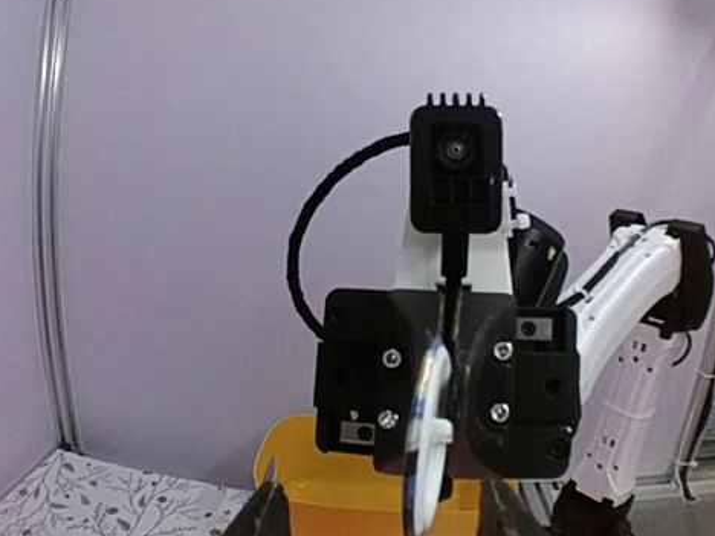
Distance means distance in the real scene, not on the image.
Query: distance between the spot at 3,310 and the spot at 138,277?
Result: 21.3 cm.
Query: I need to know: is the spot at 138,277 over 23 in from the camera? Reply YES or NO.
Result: YES.
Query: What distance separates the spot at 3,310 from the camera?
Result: 63.1 cm.
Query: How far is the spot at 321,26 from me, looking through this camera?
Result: 62.7 cm.
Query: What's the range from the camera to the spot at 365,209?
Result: 67.2 cm.
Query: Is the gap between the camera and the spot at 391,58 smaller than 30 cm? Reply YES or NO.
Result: NO.
